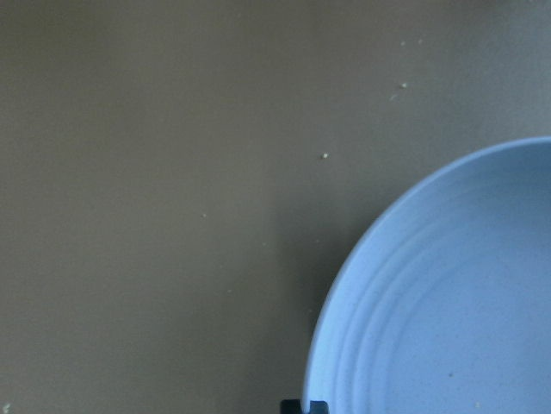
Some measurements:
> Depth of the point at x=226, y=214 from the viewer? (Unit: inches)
About 7.6 inches from the camera.
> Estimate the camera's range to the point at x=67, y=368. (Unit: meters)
It's about 0.183 meters away.
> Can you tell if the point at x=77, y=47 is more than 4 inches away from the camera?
yes
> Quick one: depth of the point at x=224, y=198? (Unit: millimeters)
The depth is 194 millimeters.
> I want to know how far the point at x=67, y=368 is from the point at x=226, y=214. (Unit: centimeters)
approx 10.1 centimeters
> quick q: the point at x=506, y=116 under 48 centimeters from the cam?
yes
